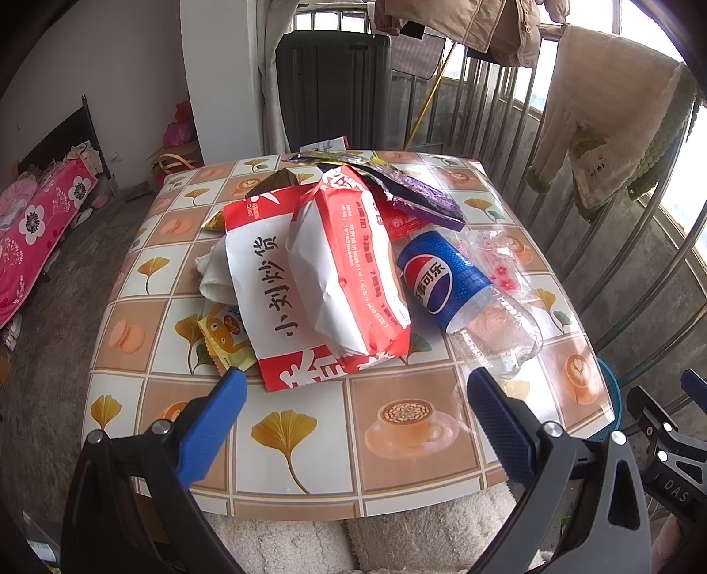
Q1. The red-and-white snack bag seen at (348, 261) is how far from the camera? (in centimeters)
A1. About 17.1 cm

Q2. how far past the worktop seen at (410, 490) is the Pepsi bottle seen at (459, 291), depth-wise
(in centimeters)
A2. About 4.7 cm

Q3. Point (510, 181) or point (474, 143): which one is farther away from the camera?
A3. Point (474, 143)

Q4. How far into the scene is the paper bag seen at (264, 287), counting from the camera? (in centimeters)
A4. About 20.5 cm

